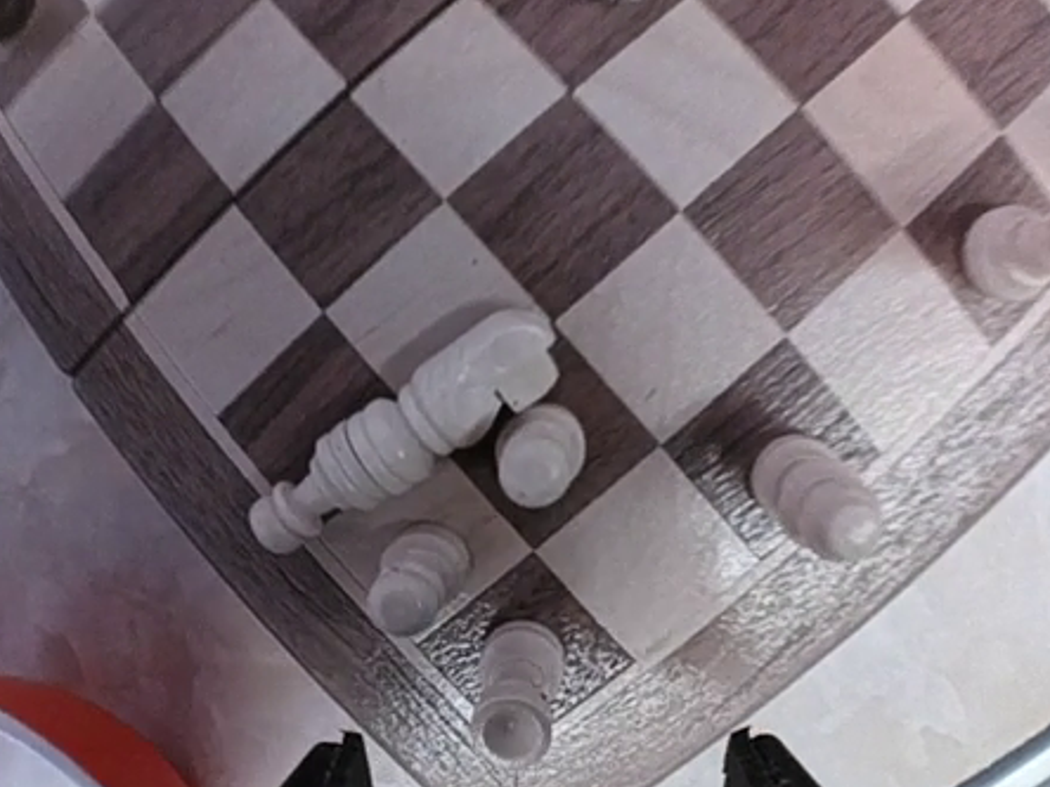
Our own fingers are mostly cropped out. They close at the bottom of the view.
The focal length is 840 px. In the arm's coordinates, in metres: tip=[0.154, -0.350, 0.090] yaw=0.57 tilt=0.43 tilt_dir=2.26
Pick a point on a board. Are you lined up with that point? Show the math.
Board: pixel (488, 107)
Spot straight below the gripper: (559, 624)
Offset right in the picture: about -0.011 m
Offset up in the picture: about 0.096 m
Picture right, in the arm's axes = (cos(yaw), sin(yaw)) = (cos(0.57), sin(0.57)) = (0.842, 0.540)
Picture up, in the arm's axes = (-sin(yaw), cos(yaw)) = (-0.540, 0.842)
Move = offset right * picture right + offset up * picture up = -0.011 * (0.842, 0.540) + 0.096 * (-0.540, 0.842) = (-0.061, 0.075) m
Goal = tip + move = (0.154, -0.350) + (-0.061, 0.075) = (0.093, -0.275) m
Distance to move = sqrt((-0.061)^2 + 0.075^2) = 0.097 m
Lined up (within 0.02 m)? 0.097 >= 0.02, so no
